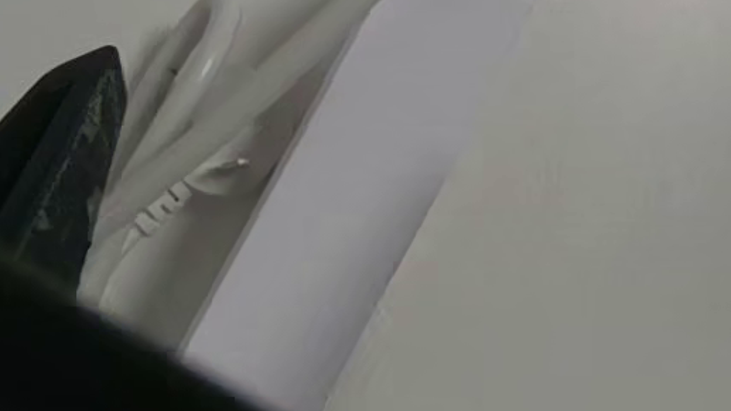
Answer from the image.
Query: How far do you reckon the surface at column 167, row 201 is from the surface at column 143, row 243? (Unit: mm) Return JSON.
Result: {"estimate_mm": 13}
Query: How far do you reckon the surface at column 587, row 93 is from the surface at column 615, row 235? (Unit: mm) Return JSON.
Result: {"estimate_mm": 38}
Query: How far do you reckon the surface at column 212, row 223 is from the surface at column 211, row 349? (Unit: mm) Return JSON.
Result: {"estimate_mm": 53}
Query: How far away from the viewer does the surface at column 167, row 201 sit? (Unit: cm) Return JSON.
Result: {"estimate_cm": 23.0}
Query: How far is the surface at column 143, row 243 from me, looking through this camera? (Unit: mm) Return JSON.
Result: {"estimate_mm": 234}
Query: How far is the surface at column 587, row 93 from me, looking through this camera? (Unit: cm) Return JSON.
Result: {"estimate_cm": 23.9}
